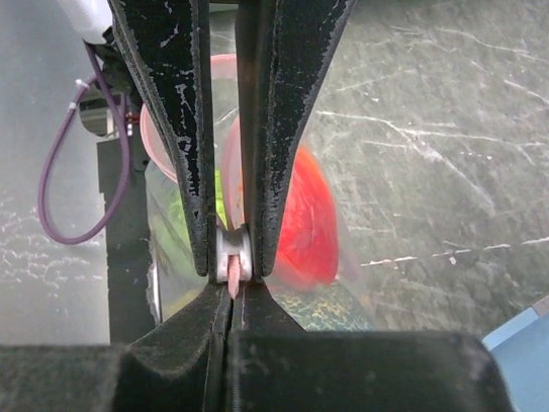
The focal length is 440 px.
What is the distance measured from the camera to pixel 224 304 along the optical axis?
103 mm

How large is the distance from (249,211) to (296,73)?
0.04m

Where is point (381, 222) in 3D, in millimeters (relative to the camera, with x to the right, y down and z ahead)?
(118, 18, 488)

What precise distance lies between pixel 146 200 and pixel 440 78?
37.9 cm

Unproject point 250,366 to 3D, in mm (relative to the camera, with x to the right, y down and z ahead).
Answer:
(-2, 12, 32)

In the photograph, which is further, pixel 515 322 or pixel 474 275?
pixel 474 275

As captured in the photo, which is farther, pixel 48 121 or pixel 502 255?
pixel 48 121

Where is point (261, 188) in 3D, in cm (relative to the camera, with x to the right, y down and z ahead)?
(-0.3, -0.4, 10.1)

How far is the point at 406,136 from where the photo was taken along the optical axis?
517 millimetres

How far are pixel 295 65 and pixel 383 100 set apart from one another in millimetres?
474

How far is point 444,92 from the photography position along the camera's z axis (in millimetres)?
531

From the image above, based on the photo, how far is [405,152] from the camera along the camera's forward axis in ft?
1.68

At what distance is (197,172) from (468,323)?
0.44 meters

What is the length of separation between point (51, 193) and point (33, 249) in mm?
68

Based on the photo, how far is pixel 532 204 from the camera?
1.598ft

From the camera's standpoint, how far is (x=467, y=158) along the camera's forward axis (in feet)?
1.66

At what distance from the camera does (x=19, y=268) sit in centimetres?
48.7

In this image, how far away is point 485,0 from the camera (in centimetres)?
56.5

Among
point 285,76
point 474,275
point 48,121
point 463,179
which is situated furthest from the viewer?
point 48,121

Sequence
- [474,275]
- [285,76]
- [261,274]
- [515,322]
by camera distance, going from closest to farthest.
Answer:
[285,76] < [261,274] < [515,322] < [474,275]

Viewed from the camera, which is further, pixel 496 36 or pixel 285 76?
pixel 496 36

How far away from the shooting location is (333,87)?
0.54 meters

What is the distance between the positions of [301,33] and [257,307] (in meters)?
0.06
